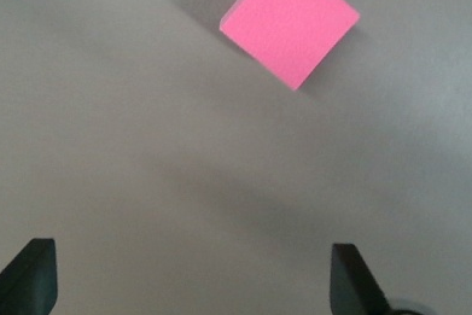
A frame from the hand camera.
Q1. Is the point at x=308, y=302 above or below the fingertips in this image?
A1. Below.

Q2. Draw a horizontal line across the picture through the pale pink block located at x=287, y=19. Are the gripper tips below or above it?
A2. Below.

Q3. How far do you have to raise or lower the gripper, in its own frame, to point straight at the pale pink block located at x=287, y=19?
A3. 94 millimeters up.

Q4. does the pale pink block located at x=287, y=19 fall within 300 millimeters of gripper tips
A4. Yep.

